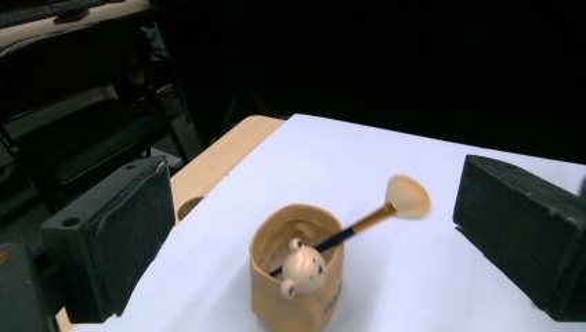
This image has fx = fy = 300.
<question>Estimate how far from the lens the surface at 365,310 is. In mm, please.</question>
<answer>Roughly 258mm</answer>
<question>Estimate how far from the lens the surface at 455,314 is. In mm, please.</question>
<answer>Roughly 249mm</answer>
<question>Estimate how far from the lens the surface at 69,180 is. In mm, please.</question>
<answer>Roughly 841mm</answer>
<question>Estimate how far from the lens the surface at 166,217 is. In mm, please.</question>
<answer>Roughly 94mm</answer>
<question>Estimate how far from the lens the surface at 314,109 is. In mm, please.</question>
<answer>Roughly 1364mm</answer>
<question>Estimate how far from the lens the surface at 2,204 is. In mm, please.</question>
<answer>Roughly 1378mm</answer>
